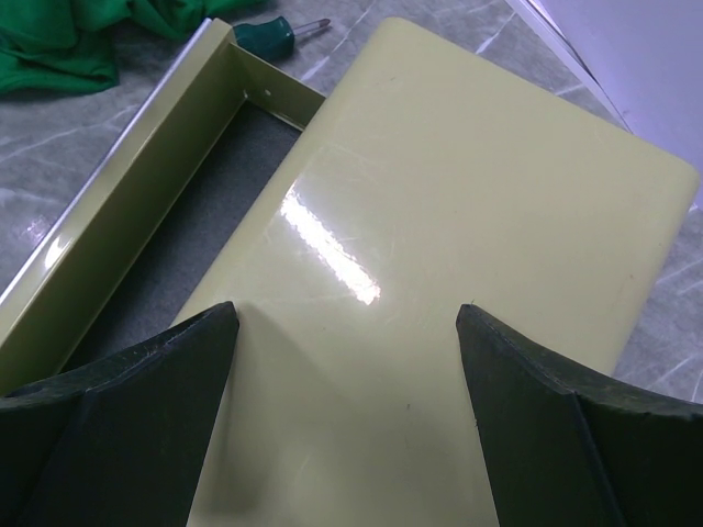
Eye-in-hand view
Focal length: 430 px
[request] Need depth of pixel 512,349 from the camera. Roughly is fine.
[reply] Around 10 centimetres.
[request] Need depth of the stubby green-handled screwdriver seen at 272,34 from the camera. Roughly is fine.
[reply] Around 34 centimetres.
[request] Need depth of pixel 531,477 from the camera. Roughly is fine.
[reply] Around 9 centimetres.
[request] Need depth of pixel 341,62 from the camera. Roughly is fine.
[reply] Around 37 centimetres.
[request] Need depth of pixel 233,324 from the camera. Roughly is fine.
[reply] Around 15 centimetres.
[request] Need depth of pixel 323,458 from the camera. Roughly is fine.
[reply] Around 14 centimetres.
